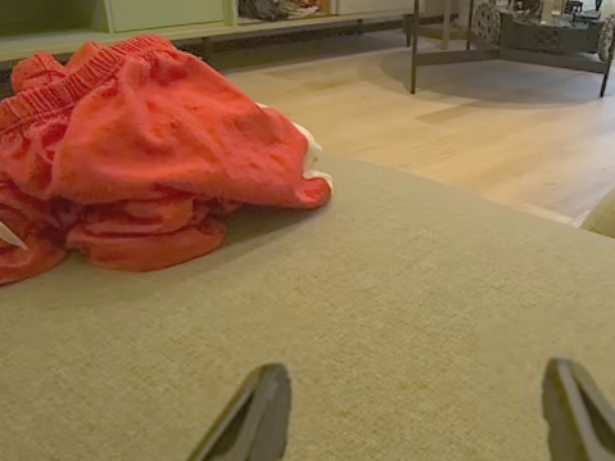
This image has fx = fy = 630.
<question>Which of point (573, 396) or point (348, 143) is the shorter distance from the camera?</question>
<answer>That's point (573, 396).</answer>
<question>Which of point (7, 45) or point (527, 319) is the shorter distance from the camera?</question>
<answer>That's point (527, 319).</answer>
<question>Which of point (298, 194) or point (206, 5) is the shorter distance from the camera?</question>
<answer>That's point (298, 194).</answer>
<question>For this image, determine the depth of point (108, 433).</question>
<answer>26.5 centimetres from the camera.</answer>
